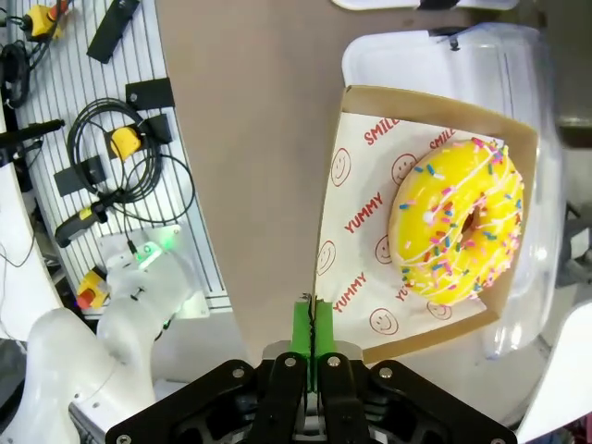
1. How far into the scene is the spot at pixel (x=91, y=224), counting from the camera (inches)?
In camera coordinates, the spot at pixel (x=91, y=224) has a depth of 25.7 in.
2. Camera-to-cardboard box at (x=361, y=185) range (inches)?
The range from the camera to the cardboard box at (x=361, y=185) is 5.7 in.
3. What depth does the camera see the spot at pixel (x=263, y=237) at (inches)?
The spot at pixel (x=263, y=237) sits 20.8 in from the camera.
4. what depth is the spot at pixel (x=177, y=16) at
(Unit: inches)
Seen from the camera, the spot at pixel (x=177, y=16) lies at a depth of 15.9 in.
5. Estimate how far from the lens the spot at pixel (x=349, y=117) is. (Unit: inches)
As far as I can tell, the spot at pixel (x=349, y=117) is 5.4 in from the camera.
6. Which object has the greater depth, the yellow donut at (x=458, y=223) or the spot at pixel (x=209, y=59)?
Between the yellow donut at (x=458, y=223) and the spot at pixel (x=209, y=59), the more distant from the lens is the spot at pixel (x=209, y=59).
